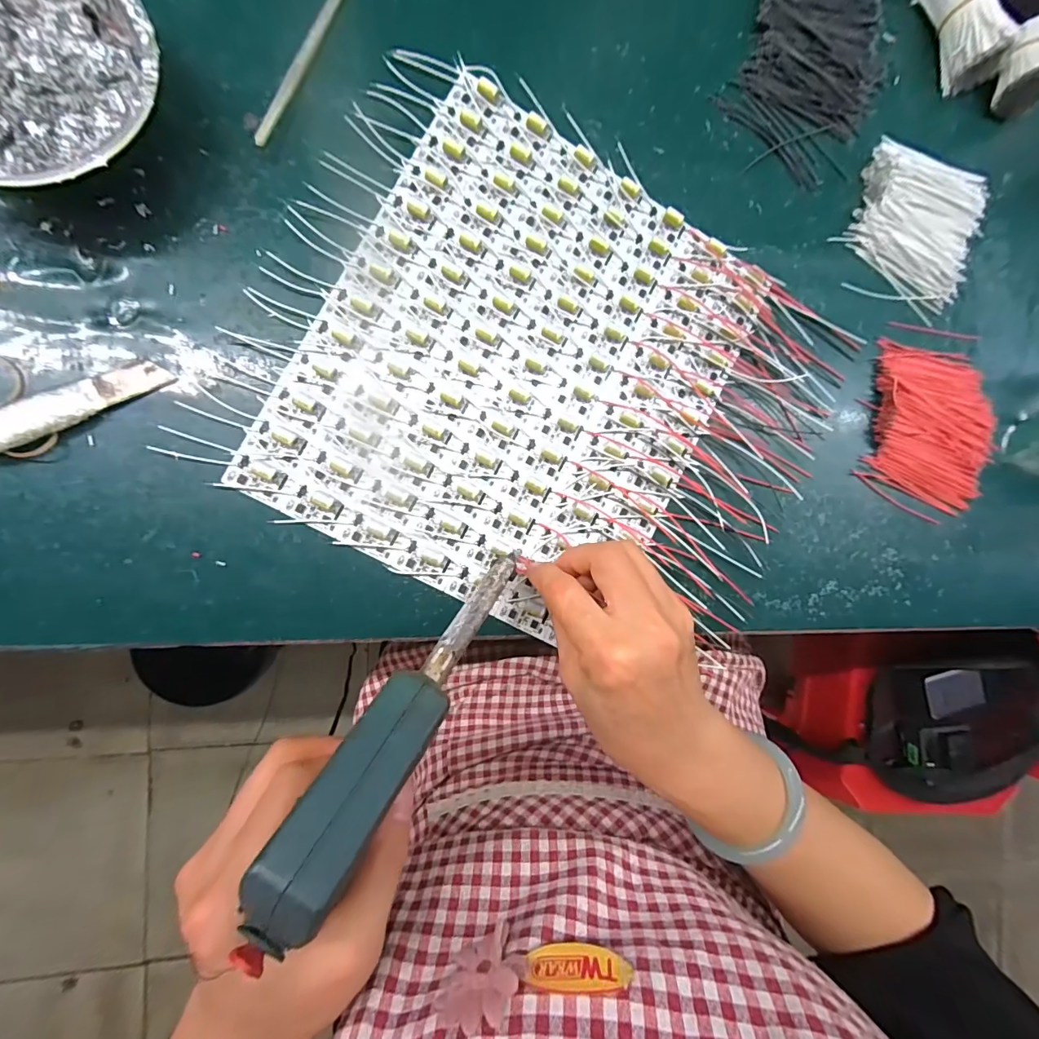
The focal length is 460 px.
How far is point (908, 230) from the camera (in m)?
0.328
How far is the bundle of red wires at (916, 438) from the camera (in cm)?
33.1
